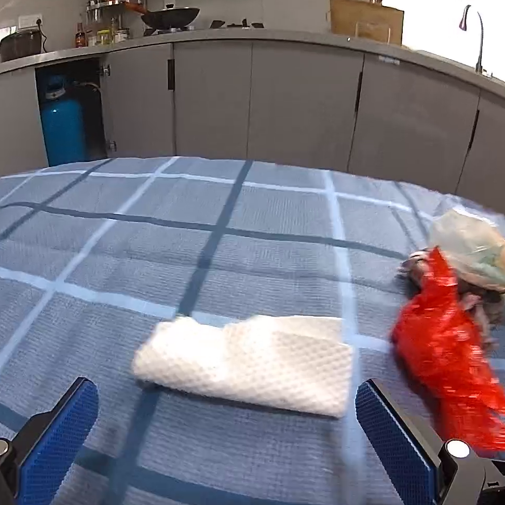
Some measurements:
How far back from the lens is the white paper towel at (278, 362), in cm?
Around 15.3 cm.
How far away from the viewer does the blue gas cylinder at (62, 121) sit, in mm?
The camera is 1326 mm from the blue gas cylinder at (62, 121).
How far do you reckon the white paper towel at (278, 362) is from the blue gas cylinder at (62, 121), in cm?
I'd say 172.5 cm.
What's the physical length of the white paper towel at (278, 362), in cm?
I'd put the white paper towel at (278, 362) at 10.5 cm.
